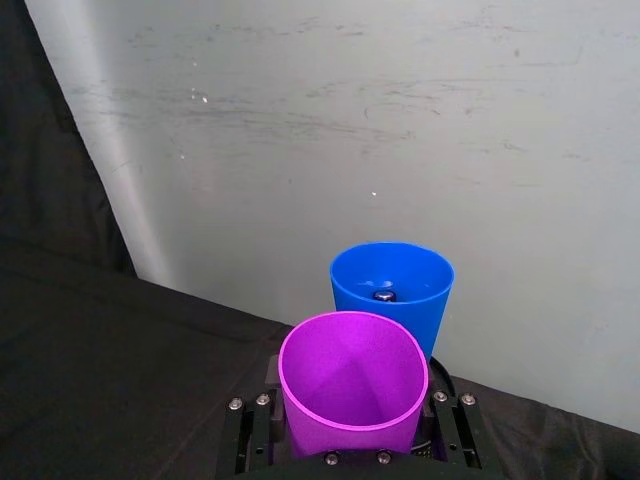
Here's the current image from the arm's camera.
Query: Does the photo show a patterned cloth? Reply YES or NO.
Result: NO.
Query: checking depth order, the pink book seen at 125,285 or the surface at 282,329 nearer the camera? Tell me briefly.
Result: I don't see the pink book anywhere in the frame.
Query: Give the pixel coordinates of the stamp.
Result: I can't answer that: there isn't a stamp in the photo.
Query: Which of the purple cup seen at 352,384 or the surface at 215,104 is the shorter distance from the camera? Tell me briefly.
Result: The purple cup seen at 352,384, by the look of it.
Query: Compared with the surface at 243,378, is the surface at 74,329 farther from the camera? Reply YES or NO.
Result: YES.
